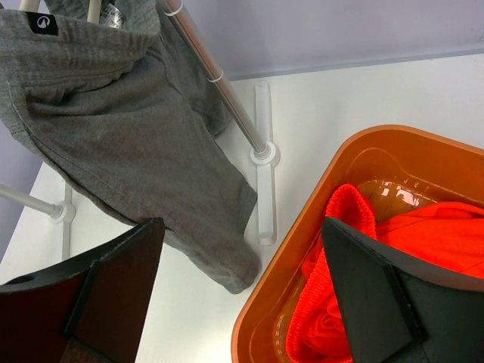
* **TCP advance needed to reach the orange plastic tub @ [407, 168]:** 22.5 centimetres.
* **lateral correction for the orange plastic tub:** Right.
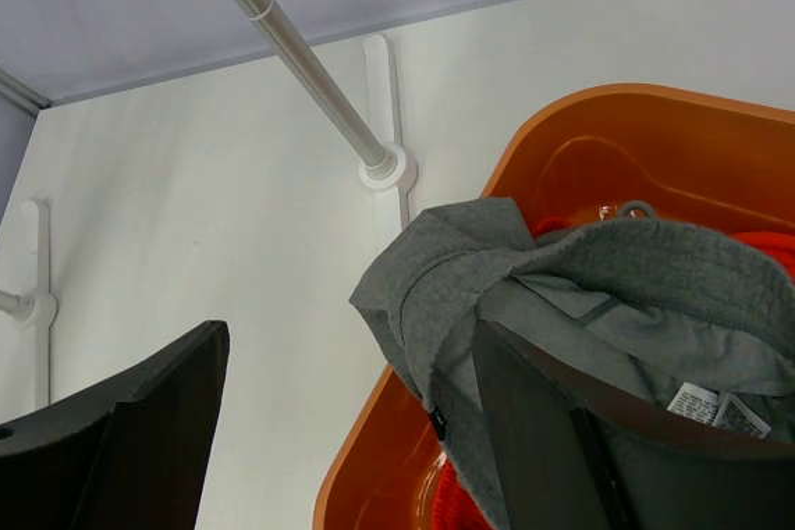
* **TCP advance needed to reach the orange plastic tub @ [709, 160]:** 20.7 centimetres.
* **lateral correction for the orange plastic tub:** Right.
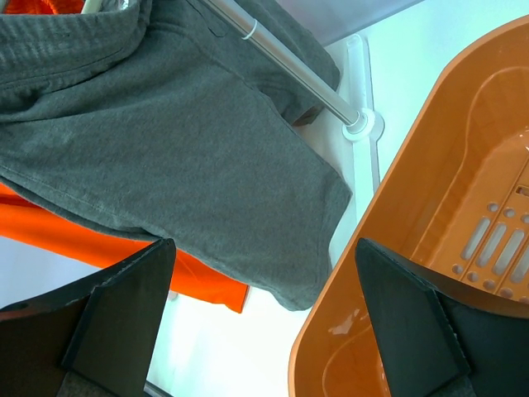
* **TCP advance needed to reach the orange plastic tub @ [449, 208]:** 14.1 centimetres.
* **lateral correction for the orange plastic tub:** Right.
